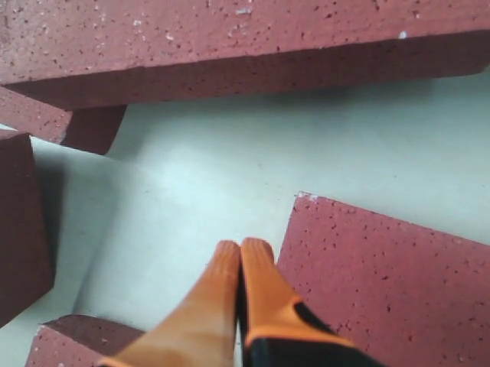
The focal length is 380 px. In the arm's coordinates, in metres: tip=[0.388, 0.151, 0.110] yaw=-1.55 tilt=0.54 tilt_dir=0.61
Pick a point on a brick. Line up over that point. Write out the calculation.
Brick: pixel (400, 286)
Where the gripper would land: (287, 241)
Offset right in the image: about 0.054 m
Offset up in the image: about -0.017 m
Image right, in the arm's axes = (cos(yaw), sin(yaw)) = (cos(-1.55), sin(-1.55)) = (0.021, -1.000)
Image up, in the arm's axes = (-sin(yaw), cos(yaw)) = (1.000, 0.021)
Move = offset right * image right + offset up * image up = 0.054 * (0.021, -1.000) + (-0.017) * (1.000, 0.021) = (-0.016, -0.054) m
New position = tip + move = (0.388, 0.151) + (-0.016, -0.054) = (0.372, 0.097) m
Length of the move = sqrt((-0.016)^2 + (-0.054)^2) = 0.056 m
Lined up before moving (within 0.02 m)? 0.056 >= 0.02, so no
